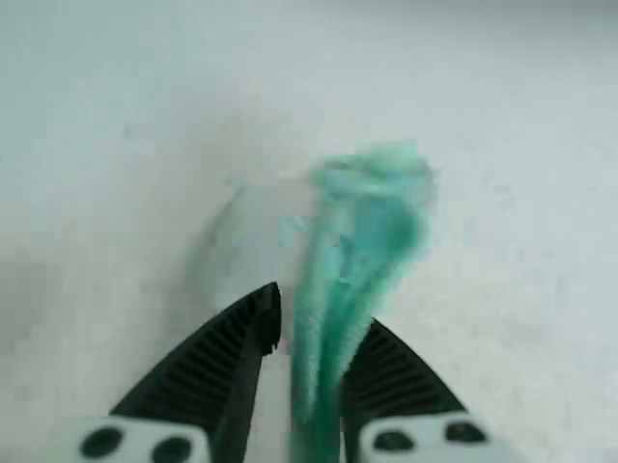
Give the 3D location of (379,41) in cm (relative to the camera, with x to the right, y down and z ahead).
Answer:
(5.0, -15.6, 35.9)

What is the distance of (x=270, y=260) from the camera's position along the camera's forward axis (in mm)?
314

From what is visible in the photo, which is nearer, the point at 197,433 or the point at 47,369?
the point at 197,433

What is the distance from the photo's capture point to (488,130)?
1.068 feet

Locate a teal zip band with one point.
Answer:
(362,222)

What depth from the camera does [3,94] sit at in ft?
1.320

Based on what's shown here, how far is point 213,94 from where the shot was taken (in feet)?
1.208

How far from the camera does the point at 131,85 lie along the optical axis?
383mm

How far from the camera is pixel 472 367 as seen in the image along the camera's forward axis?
29.0 cm

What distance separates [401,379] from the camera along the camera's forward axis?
9.1 centimetres

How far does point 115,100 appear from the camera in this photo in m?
0.381

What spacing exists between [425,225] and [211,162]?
17.5 centimetres

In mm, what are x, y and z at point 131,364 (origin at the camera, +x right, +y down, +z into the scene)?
(-135, 96, 315)

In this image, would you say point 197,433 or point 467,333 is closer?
point 197,433

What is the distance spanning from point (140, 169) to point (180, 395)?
310 mm

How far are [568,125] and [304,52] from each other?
0.213 metres

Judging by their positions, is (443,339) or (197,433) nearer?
(197,433)

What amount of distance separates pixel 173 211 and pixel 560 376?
0.983ft
